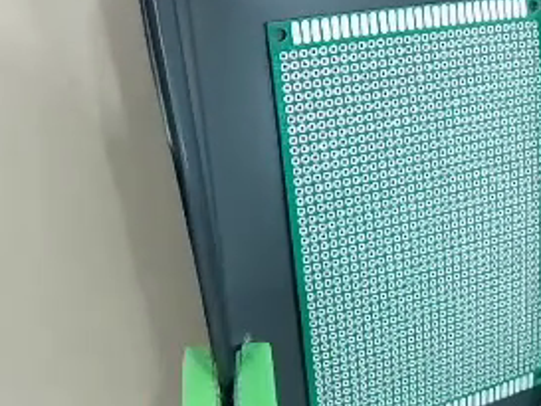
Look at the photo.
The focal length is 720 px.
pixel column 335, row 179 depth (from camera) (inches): 6.7
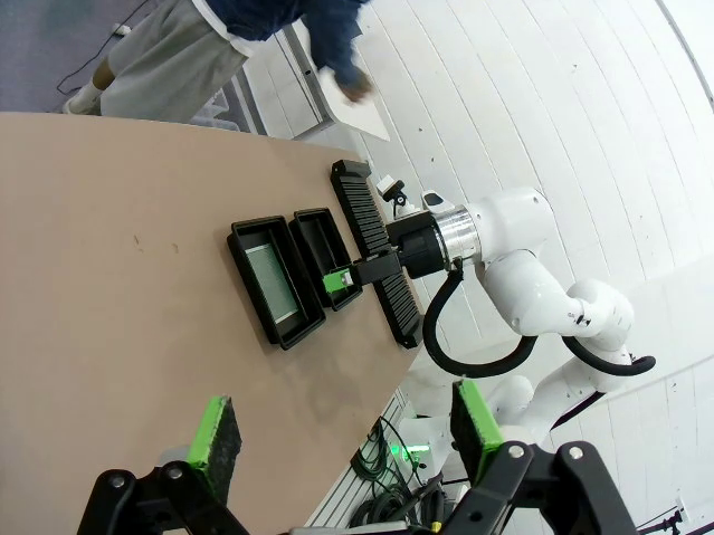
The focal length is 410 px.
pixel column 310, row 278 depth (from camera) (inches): 26.1
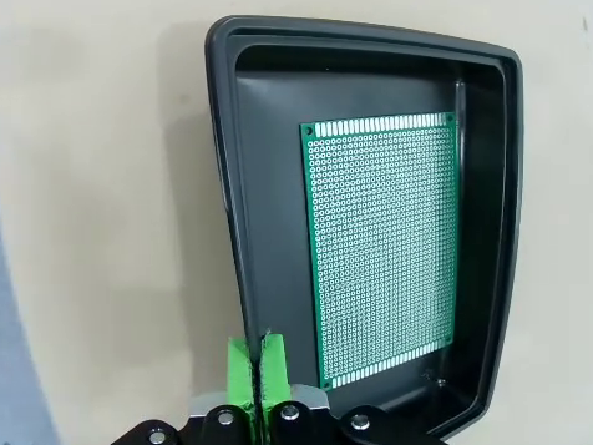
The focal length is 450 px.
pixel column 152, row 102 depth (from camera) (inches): 6.1
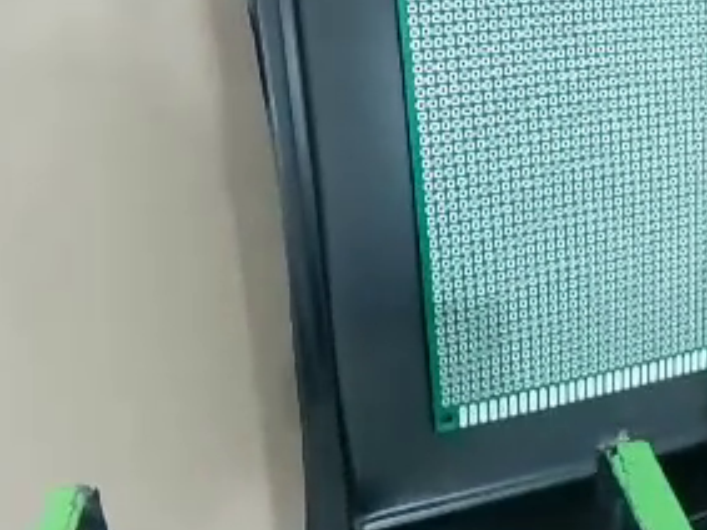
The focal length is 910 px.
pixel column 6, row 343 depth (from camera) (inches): 7.1
